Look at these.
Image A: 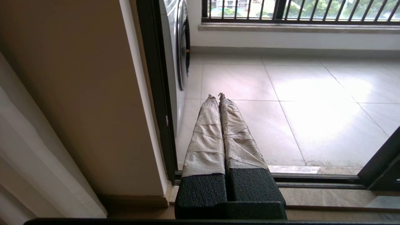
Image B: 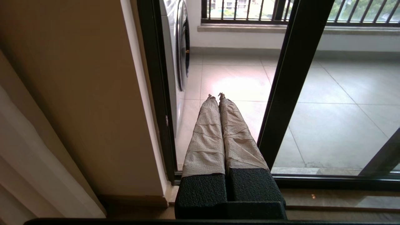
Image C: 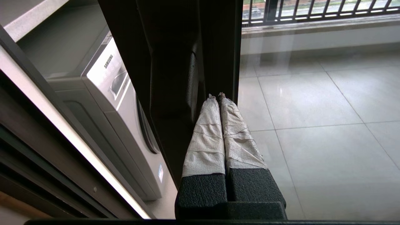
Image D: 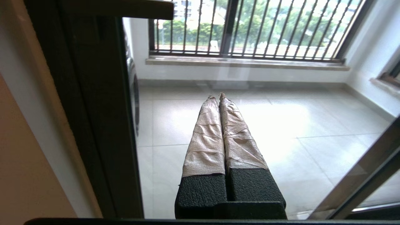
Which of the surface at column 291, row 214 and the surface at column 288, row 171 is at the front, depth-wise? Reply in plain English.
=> The surface at column 291, row 214.
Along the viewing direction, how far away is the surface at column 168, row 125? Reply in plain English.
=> The depth is 1.539 metres.
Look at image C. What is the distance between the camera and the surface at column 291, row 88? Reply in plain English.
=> I'd estimate 1.535 metres.
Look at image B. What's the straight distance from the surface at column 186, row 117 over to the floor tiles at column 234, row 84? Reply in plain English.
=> About 0.503 metres.
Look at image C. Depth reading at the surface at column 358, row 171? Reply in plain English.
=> Approximately 1.123 metres.
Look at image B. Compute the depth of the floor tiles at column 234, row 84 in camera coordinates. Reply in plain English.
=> Somewhere near 1.600 metres.
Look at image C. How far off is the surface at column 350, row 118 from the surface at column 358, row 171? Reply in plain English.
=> About 0.393 metres.
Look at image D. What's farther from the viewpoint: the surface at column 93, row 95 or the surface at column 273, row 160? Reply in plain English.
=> The surface at column 273, row 160, it's more distant.
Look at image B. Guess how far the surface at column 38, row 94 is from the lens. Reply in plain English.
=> Around 0.441 metres.
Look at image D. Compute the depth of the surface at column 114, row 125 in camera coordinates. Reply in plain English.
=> It's about 0.299 metres away.
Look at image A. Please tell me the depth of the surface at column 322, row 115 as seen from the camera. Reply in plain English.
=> The depth is 1.353 metres.
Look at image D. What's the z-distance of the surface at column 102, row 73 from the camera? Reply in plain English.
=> Around 0.233 metres.
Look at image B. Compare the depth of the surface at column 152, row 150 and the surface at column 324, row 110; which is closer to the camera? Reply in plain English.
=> The nearer one is the surface at column 152, row 150.
